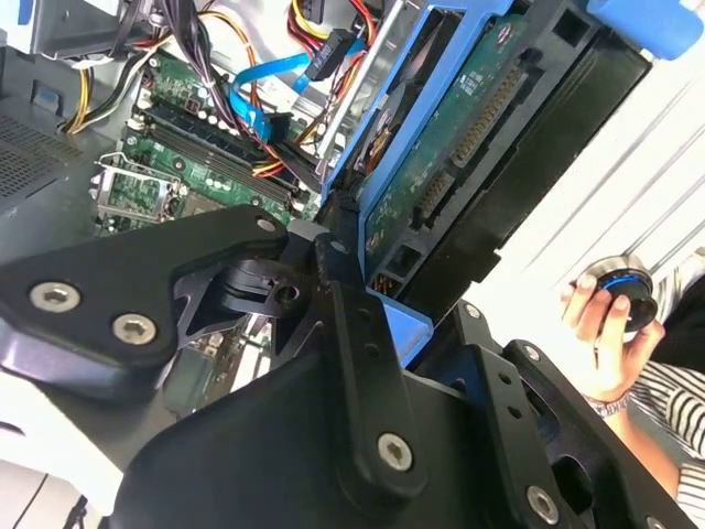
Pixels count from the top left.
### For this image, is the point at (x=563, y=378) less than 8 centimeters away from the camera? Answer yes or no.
No.

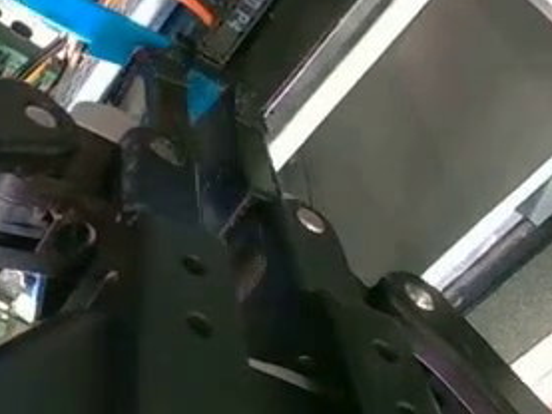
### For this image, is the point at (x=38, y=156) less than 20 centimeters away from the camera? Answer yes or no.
Yes.

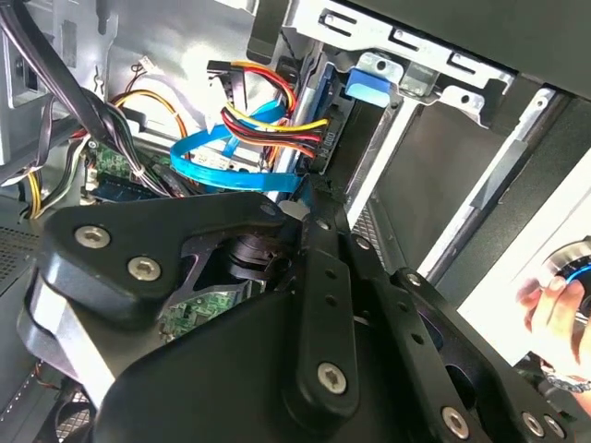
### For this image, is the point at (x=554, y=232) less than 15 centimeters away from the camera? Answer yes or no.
No.

